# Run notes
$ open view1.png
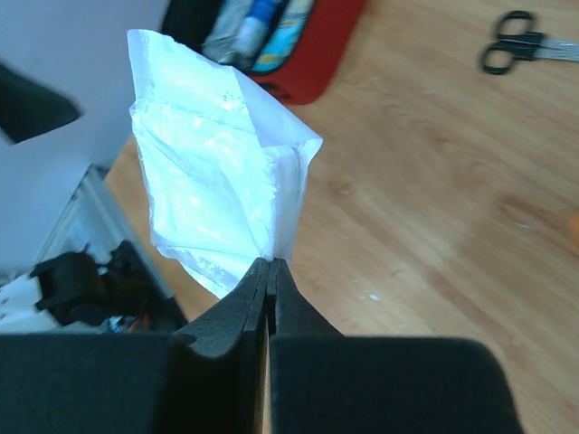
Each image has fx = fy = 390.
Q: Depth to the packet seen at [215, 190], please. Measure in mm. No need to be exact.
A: 162
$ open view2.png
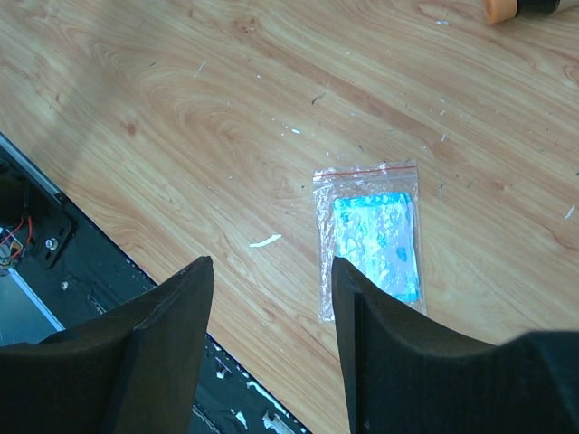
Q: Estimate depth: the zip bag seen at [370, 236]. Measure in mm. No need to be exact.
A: 327
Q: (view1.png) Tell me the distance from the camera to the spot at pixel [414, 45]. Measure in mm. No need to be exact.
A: 419
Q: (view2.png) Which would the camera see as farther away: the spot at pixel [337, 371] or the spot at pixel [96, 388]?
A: spot at pixel [337, 371]
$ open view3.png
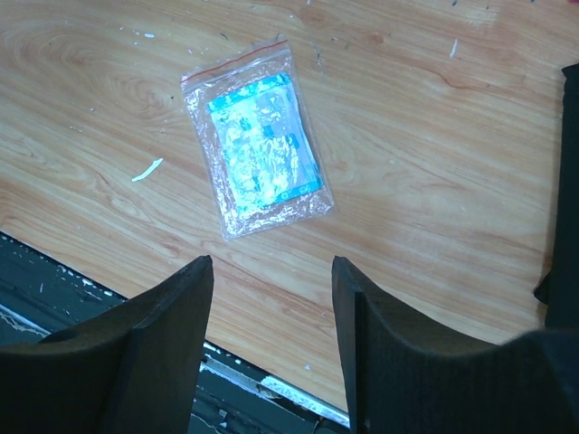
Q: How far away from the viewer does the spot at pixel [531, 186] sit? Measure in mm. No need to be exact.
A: 252
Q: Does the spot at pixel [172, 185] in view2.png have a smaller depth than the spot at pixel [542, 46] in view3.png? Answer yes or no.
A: no
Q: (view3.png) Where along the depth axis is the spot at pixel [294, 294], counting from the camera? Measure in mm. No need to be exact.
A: 297
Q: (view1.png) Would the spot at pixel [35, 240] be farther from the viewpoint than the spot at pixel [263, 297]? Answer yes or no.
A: yes
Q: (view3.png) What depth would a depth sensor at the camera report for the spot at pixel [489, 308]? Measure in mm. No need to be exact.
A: 266
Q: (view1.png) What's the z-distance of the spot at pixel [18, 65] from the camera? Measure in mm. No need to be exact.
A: 572
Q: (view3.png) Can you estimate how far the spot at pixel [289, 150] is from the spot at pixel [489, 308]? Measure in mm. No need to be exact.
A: 176
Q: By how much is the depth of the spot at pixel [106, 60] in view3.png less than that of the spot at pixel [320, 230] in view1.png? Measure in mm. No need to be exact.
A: 131
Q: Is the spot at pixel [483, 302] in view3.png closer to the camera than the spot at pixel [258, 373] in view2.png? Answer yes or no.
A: yes
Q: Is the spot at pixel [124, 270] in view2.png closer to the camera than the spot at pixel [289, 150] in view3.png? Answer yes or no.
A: no
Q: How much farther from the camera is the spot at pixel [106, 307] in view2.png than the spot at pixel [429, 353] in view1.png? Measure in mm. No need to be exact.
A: 396
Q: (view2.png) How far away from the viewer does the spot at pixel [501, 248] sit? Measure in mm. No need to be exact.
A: 297
